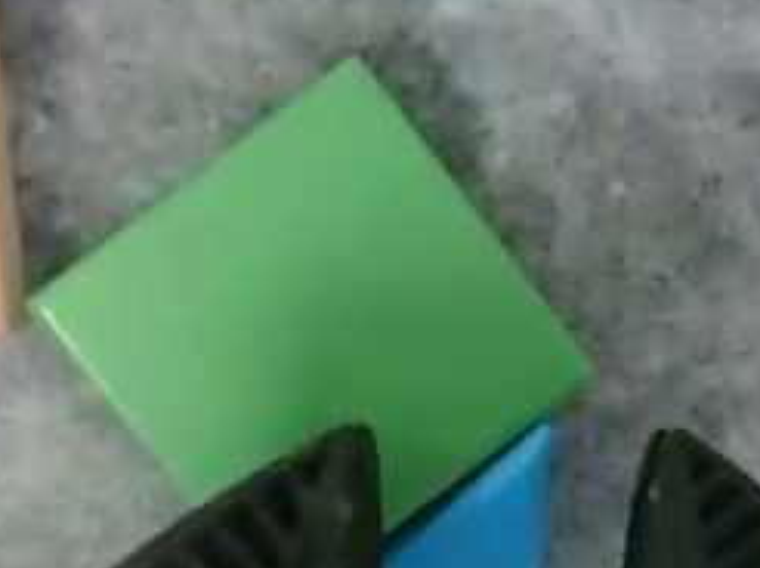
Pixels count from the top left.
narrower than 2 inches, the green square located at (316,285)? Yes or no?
Yes.
